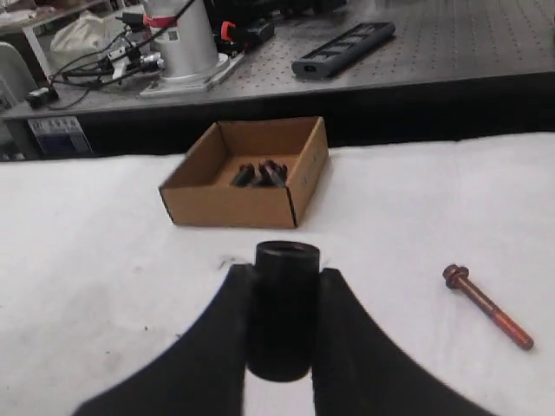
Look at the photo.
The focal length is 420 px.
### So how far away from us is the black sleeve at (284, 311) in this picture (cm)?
10.9

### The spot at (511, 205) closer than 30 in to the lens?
Yes

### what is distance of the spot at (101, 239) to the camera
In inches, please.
19.4

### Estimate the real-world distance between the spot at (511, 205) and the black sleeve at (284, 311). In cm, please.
34.6

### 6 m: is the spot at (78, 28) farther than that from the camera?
No

